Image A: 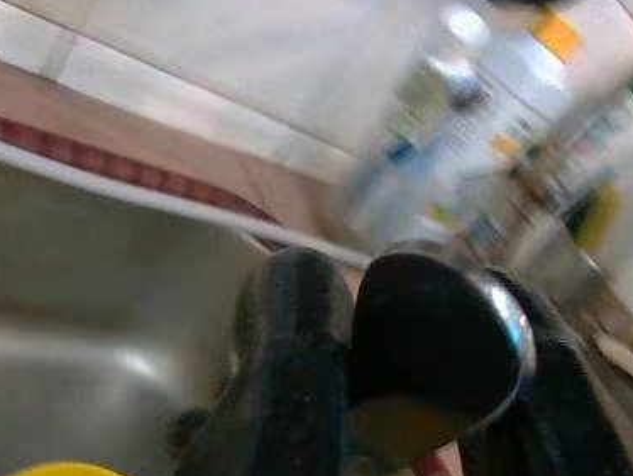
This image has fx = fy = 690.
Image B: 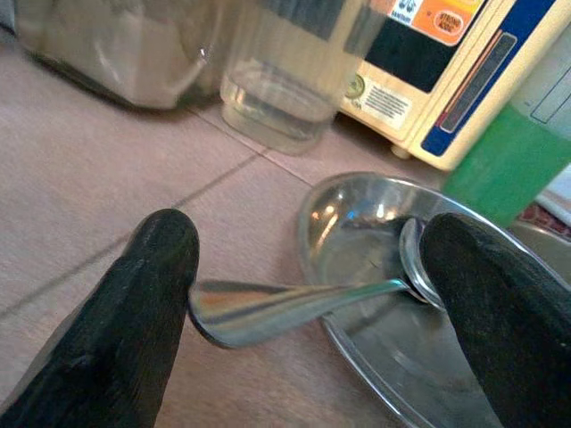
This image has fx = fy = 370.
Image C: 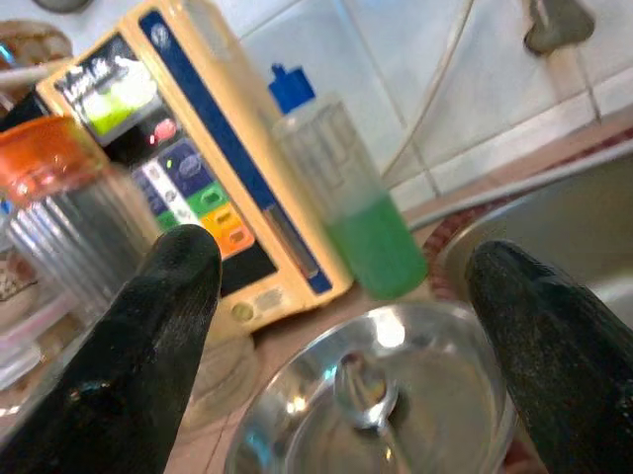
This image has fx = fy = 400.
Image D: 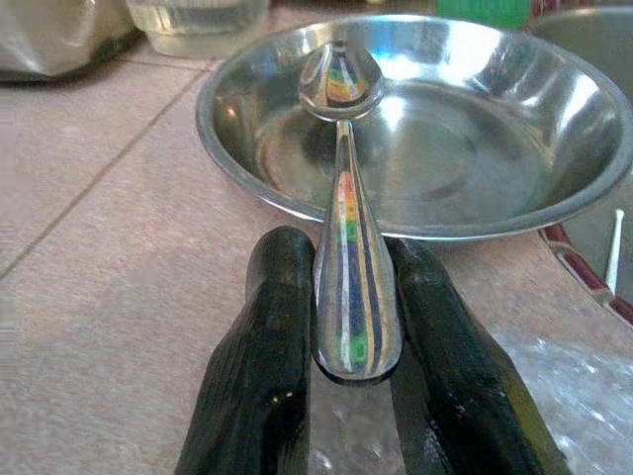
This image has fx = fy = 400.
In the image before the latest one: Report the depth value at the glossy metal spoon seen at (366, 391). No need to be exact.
240 mm.
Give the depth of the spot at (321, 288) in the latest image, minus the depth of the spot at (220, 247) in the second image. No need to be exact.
-90 mm.
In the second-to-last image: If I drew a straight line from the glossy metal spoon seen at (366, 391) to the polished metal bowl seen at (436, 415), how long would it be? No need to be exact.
45 mm.
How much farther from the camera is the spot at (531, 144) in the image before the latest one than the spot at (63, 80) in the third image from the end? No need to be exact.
236 mm.
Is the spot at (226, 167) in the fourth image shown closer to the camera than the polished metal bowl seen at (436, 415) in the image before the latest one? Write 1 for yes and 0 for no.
1
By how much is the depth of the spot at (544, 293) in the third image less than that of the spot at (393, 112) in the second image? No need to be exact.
200 mm.
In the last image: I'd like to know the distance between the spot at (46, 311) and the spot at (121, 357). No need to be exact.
39 mm.
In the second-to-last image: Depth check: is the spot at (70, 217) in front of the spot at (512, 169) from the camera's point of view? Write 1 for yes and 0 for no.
1
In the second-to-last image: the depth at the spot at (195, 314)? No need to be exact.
84 mm.
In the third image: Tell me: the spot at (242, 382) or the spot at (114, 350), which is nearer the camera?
The spot at (114, 350).
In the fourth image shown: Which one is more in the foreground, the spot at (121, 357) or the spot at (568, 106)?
The spot at (121, 357).
